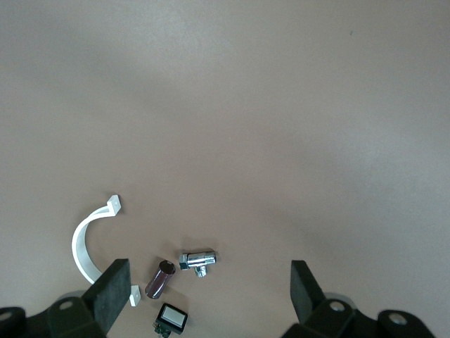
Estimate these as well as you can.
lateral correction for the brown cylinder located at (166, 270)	left
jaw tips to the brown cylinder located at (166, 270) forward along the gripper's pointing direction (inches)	10.6
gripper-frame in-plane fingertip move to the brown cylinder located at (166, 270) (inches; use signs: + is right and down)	[-3.5, 4.8]
